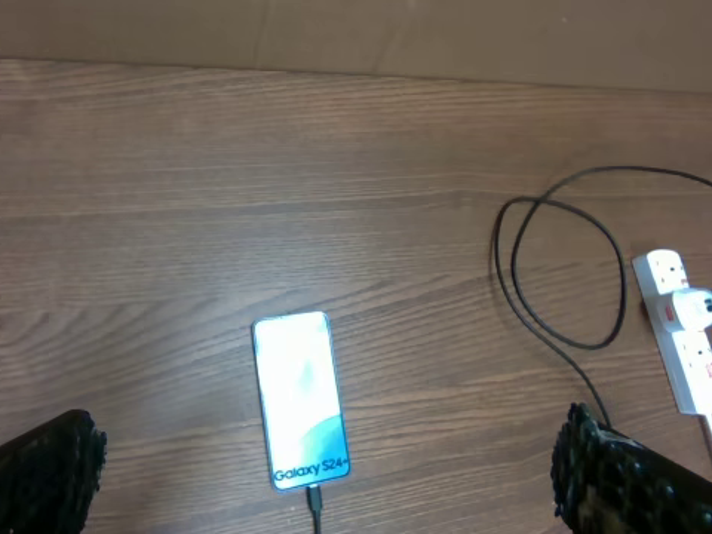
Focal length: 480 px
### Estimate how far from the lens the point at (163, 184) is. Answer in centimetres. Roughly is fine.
Around 48cm

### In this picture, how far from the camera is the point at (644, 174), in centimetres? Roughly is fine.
Around 72cm

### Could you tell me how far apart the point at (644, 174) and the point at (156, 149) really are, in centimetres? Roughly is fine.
Around 67cm

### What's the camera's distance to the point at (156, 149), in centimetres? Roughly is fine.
Around 48cm

